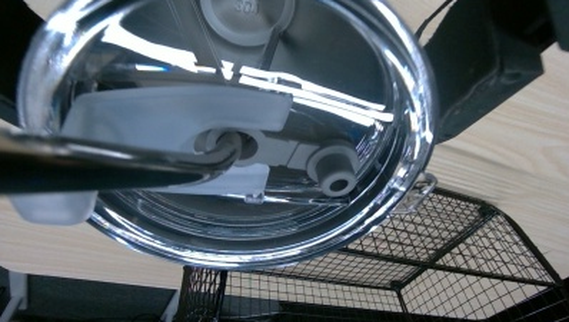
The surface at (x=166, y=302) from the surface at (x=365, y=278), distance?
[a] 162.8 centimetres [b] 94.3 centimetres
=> a
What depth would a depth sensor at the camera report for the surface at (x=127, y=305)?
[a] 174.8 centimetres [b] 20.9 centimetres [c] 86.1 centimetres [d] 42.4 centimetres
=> a
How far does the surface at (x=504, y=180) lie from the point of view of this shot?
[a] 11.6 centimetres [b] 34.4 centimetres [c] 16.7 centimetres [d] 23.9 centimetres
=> b
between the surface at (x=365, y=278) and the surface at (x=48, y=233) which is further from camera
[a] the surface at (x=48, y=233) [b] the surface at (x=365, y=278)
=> b
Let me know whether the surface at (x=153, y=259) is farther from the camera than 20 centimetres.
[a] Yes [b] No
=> a
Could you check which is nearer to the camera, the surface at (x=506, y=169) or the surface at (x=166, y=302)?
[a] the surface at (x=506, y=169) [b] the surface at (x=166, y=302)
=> a
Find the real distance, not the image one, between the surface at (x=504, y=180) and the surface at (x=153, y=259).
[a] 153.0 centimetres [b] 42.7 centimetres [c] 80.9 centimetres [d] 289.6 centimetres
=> b
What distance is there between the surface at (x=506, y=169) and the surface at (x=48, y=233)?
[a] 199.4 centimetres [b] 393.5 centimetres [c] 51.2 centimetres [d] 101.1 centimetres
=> c
